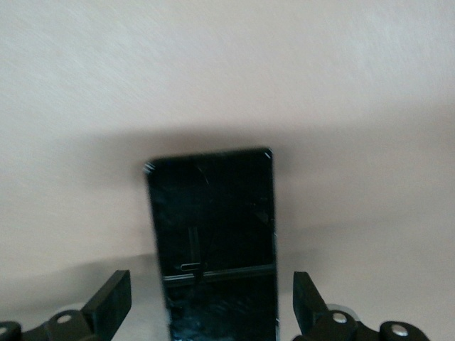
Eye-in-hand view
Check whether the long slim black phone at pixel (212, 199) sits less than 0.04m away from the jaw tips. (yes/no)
no
